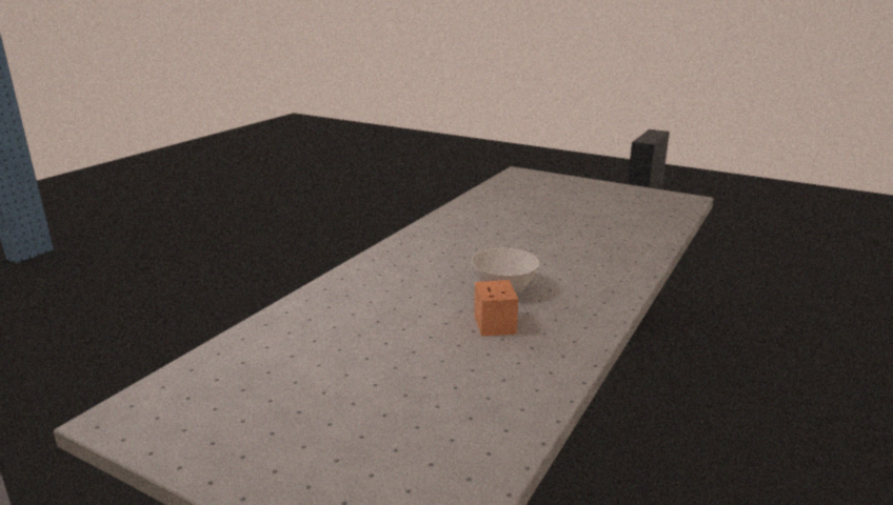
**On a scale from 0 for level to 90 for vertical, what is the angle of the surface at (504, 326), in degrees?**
90

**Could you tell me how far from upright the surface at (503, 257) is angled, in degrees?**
23

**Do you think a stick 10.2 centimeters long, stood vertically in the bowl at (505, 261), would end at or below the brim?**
No.

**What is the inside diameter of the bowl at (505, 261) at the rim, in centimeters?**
12.4

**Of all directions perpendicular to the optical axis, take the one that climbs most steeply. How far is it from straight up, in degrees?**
23

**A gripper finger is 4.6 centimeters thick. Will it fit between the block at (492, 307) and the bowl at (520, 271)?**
No.

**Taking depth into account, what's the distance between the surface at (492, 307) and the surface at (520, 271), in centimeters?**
21.6

